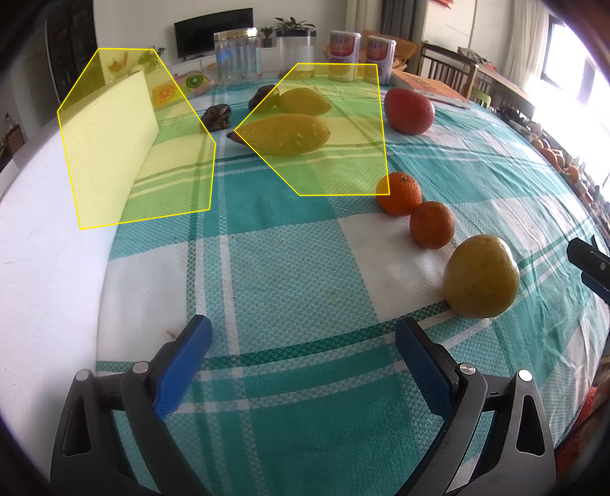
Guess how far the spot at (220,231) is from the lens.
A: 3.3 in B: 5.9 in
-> B
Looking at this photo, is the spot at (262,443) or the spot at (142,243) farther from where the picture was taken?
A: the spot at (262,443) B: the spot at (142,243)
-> B
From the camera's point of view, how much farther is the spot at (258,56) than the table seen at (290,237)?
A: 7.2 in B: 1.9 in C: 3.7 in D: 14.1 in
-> A
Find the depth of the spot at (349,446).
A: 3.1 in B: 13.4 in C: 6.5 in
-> A
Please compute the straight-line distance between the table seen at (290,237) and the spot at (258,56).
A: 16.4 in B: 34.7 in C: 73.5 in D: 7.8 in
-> A
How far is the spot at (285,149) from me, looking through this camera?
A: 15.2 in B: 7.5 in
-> B
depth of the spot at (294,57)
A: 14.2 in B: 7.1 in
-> A
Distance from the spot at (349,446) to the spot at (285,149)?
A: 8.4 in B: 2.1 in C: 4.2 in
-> A
